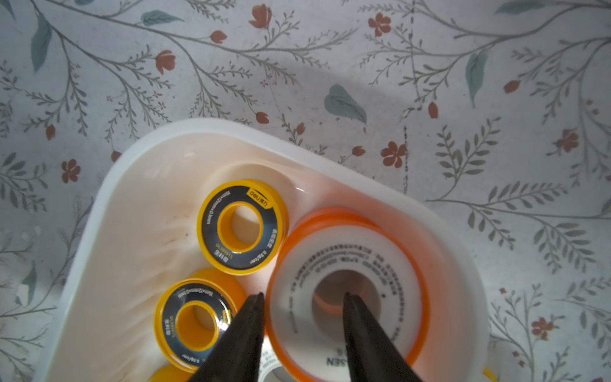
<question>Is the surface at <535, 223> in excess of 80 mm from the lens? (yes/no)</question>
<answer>yes</answer>
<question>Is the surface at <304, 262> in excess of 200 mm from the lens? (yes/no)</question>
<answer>no</answer>
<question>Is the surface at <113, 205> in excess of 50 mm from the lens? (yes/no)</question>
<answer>yes</answer>
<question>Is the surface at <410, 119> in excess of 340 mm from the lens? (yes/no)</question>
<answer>no</answer>
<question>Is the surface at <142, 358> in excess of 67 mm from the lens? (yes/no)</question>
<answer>yes</answer>
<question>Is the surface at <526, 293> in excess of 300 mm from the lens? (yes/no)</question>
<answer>no</answer>
